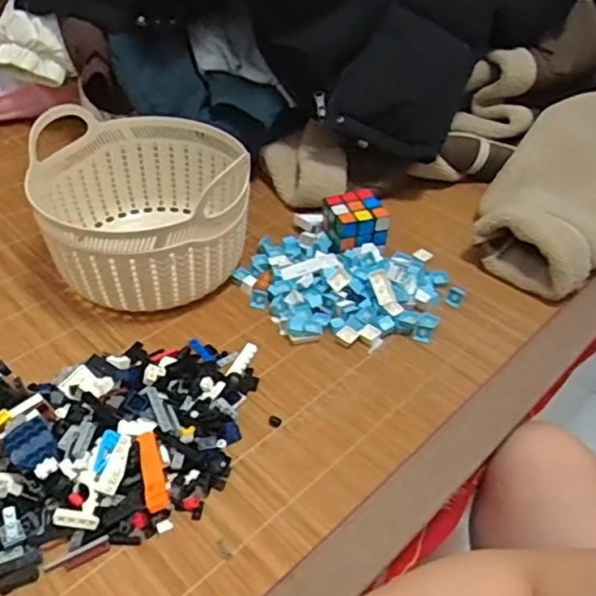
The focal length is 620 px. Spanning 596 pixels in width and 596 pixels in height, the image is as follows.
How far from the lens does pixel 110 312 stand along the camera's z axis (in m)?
0.653

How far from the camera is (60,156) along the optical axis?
693 mm

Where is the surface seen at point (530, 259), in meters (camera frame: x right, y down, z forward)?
(0.266, -0.044, 0.712)

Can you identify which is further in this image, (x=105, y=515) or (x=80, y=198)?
(x=80, y=198)

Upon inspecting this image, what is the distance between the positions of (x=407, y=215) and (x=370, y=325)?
22.8 centimetres

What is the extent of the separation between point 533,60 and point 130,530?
2.709 ft

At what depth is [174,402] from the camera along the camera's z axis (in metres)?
0.548

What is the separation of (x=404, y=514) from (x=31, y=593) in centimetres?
28.5

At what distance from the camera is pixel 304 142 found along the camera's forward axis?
863mm

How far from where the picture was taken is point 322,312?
664mm

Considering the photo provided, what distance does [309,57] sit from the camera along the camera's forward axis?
759 millimetres

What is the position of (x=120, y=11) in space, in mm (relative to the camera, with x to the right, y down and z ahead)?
(-224, -360, 778)

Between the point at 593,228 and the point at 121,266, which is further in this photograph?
the point at 593,228

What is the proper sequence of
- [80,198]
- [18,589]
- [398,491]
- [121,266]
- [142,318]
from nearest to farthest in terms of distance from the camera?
[18,589]
[398,491]
[121,266]
[142,318]
[80,198]

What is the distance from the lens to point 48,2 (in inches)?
33.90

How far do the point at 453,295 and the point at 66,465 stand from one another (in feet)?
1.418

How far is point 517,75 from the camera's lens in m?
0.911

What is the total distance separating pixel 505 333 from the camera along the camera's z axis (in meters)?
0.663

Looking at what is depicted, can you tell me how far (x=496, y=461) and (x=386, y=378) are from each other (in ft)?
0.406

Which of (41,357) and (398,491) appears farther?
(41,357)

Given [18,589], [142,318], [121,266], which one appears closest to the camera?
[18,589]

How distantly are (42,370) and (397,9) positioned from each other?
1.926ft

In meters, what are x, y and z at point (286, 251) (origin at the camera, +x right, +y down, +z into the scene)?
(-0.014, -0.056, 0.740)
